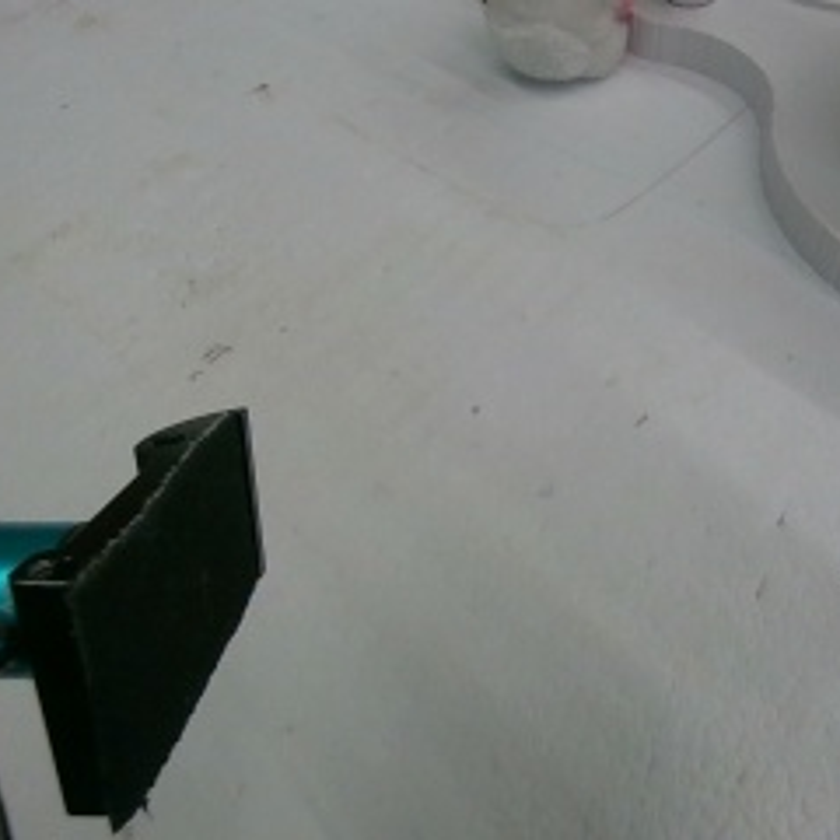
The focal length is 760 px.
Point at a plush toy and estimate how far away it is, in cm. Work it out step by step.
Position in the image: (558, 36)
Endpoints: (495, 40), (624, 40)
Span in the image = 624 − 495 = 129 px
Real span ≈ 4.8 cm
Distance = focal length × real span / span in the image = 760 × 4.8 / 129 = 28.3 cm
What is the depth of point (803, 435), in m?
0.192
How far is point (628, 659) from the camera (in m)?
0.162
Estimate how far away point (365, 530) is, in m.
0.187
